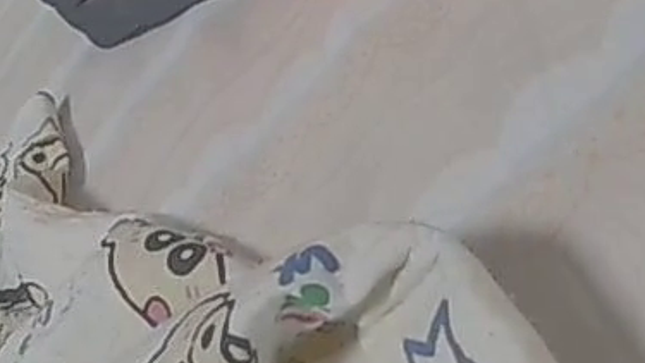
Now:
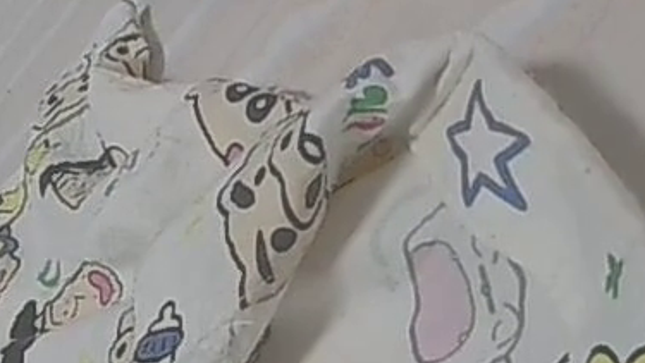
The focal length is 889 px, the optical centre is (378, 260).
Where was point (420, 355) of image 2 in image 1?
out of view
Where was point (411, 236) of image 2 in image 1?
out of view
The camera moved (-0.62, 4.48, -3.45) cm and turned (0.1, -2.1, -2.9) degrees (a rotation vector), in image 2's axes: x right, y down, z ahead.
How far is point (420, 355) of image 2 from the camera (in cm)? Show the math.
Match in image 1: out of view, so can't triangulate
Depth ≈ 19.2 cm
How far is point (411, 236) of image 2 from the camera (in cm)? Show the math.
Match in image 1: out of view, so can't triangulate
Depth ≈ 20.4 cm
